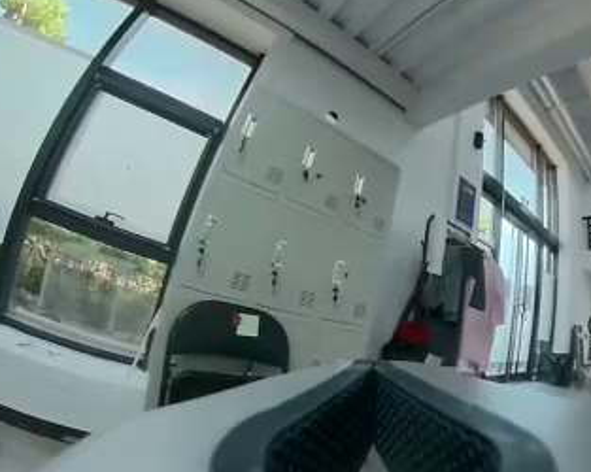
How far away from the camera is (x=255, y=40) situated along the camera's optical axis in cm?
180.8

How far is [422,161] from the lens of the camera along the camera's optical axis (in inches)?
85.84

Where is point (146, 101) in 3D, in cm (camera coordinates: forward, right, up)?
(162.2, -94.2, 79.7)

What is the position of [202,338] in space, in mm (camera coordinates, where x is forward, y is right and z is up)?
(992, -331, -357)

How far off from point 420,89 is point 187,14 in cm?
188.3

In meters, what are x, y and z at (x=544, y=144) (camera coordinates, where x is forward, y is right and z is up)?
(4.025, 4.768, 1.805)

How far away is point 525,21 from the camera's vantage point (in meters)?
1.096

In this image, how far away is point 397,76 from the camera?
2009 mm

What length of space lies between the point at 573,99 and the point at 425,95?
4433 mm

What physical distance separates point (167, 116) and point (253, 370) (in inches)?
60.53

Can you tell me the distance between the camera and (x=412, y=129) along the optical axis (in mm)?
2175

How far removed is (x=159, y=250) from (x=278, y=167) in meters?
0.932

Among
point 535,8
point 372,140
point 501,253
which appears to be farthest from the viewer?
point 501,253

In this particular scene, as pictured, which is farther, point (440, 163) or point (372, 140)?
point (440, 163)

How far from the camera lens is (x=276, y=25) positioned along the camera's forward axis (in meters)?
1.700

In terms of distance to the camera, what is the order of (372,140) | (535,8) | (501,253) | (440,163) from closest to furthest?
(535,8)
(372,140)
(440,163)
(501,253)

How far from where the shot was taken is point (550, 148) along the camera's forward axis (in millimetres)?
4033

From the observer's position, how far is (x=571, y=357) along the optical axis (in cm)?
306.6

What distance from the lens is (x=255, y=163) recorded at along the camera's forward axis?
45.10 inches

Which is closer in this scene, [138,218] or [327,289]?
[327,289]

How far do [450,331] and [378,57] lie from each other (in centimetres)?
216.1

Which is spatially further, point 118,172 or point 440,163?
point 440,163

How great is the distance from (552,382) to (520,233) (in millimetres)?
2516
